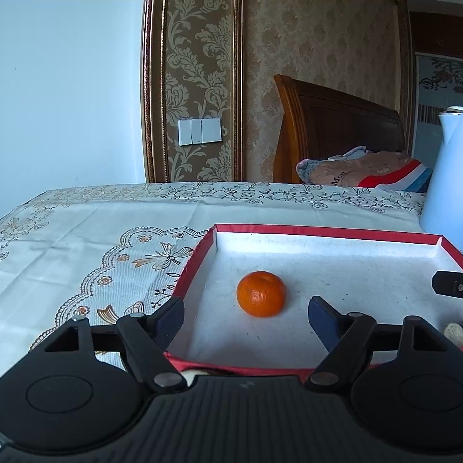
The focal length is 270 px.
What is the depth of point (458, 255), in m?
0.260
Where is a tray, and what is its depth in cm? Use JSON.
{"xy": [328, 232], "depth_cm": 31.4}
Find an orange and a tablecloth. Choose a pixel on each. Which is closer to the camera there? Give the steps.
Orange: at (261, 294), depth ≈ 21.5 cm
Tablecloth: at (71, 235), depth ≈ 36.0 cm
Compare the depths: 21.5 < 36.0
Answer: orange
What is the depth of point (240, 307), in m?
0.239
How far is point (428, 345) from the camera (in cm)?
7.3
